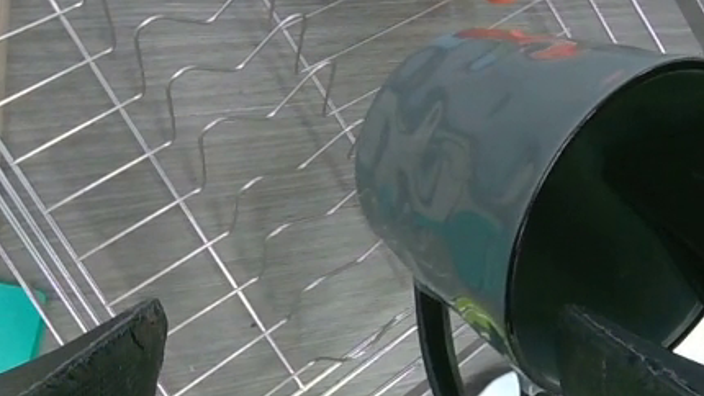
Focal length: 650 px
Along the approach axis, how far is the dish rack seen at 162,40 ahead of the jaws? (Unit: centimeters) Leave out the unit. 27.1
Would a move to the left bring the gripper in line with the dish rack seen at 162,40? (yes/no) Yes
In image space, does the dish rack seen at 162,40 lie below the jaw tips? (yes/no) No
